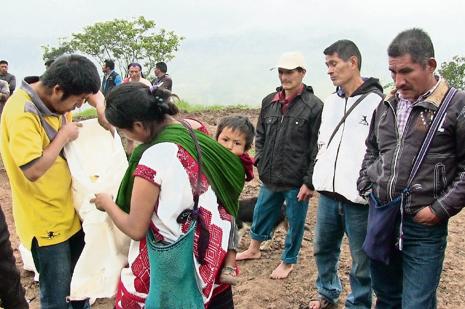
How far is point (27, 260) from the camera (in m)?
3.779
